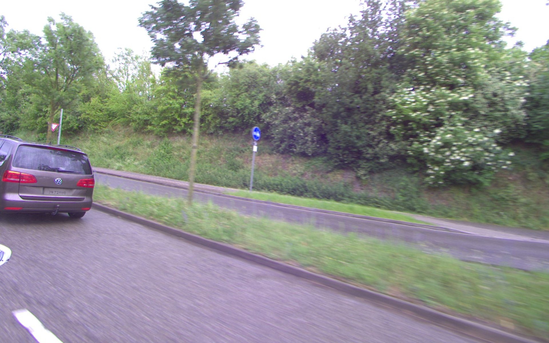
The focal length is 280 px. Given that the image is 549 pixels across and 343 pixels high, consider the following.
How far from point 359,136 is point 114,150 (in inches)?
816

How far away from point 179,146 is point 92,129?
1125 cm

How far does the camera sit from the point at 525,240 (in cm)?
876

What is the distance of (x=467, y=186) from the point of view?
12.9m

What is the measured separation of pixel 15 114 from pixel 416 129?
44834 millimetres

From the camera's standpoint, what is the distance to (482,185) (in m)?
12.4

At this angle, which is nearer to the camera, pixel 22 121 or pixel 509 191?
pixel 509 191

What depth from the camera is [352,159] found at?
48.6 ft

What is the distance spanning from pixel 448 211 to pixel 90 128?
3081 cm

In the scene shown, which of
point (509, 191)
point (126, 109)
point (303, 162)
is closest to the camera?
point (509, 191)

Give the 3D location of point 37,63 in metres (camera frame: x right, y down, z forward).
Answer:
(-8.96, -4.17, 10.59)

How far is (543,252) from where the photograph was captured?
7.15 metres

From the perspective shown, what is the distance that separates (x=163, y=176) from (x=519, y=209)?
1954 cm

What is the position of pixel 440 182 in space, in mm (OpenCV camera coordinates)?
(7547, 133, 12901)

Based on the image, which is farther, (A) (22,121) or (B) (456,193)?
(A) (22,121)

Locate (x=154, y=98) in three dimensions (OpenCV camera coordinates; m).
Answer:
(-9.79, -6.29, 22.74)

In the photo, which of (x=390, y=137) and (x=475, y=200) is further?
(x=390, y=137)

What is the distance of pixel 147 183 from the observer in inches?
607

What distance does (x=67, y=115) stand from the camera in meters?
28.1

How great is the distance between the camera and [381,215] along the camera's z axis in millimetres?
10276

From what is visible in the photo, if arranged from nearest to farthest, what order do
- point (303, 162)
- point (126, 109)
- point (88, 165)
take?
1. point (88, 165)
2. point (303, 162)
3. point (126, 109)

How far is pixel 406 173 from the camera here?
14.1 m

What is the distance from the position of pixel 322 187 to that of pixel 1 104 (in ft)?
165
